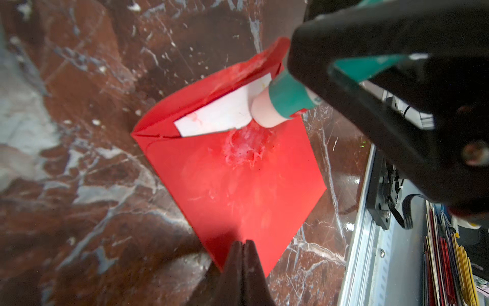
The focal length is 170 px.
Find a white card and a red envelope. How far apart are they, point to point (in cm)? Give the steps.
White card: at (222, 111), depth ≈ 9.4 cm
Red envelope: at (238, 172), depth ≈ 10.1 cm
Offset across the image ≈ 3.3 cm
Depth offset = 10.1 - 9.4 = 0.7 cm
Straight-line distance = sqrt(offset across the image^2 + depth offset^2) = sqrt(3.3^2 + 0.7^2) = 3.4 cm
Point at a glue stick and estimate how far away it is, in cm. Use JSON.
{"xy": [283, 102], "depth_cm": 8.6}
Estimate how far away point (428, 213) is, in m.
0.453
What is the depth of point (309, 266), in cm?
14.4
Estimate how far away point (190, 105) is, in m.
0.085
